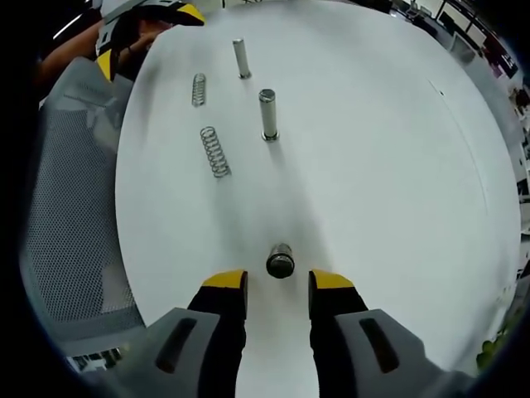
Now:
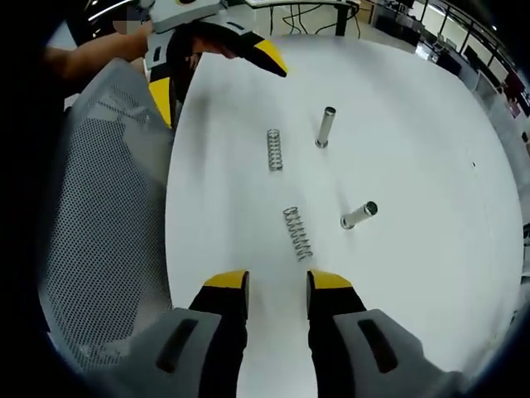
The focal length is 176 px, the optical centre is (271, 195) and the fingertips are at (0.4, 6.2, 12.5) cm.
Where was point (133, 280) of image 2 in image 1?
[96, 255]
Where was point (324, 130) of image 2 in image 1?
[241, 61]
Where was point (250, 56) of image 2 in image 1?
[178, 20]
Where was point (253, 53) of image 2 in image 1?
[179, 16]
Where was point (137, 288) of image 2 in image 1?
[99, 263]
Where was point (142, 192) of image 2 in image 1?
[101, 168]
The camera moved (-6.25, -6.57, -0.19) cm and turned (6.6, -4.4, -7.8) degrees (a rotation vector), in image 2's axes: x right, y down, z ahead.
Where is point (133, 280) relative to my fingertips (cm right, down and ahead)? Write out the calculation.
Match in image 1: (96, 255)
Lens distortion: too large to triangulate
Depth by eye: about 14.9 cm
Right of the camera: about -17.4 cm
Down from the camera: about 10.8 cm
Offset = (right, down, depth) - fingertips = (-17.4, 10.8, 14.9) - (0.4, 6.2, 12.5) = (-17.8, 4.6, 2.4) cm
Between the fingers? no
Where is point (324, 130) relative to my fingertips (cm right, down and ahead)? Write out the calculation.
Match in image 1: (241, 61)
Lens distortion: too large to triangulate
Depth by eye: about 17.9 cm
Right of the camera: about 5.8 cm
Down from the camera: about -7.1 cm
Offset = (right, down, depth) - fingertips = (5.8, -7.1, 17.9) - (0.4, 6.2, 12.5) = (5.4, -13.3, 5.4) cm
Between the fingers? no
